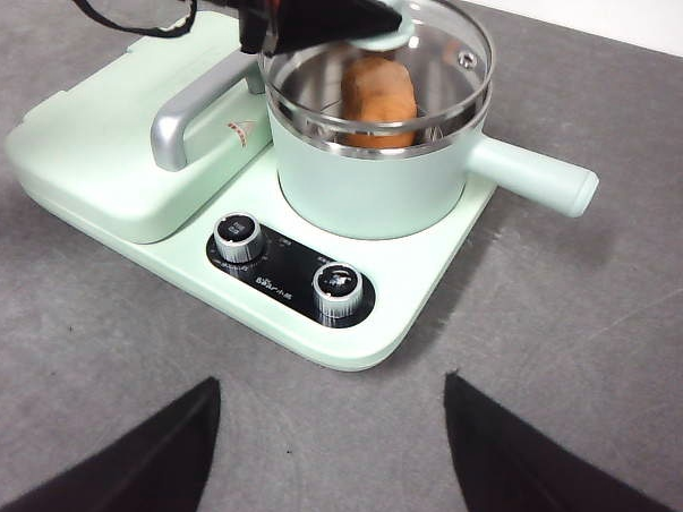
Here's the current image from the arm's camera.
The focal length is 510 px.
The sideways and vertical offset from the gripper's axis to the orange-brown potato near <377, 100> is 3 cm to the right and 5 cm up.
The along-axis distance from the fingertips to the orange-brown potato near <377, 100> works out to 26 cm.
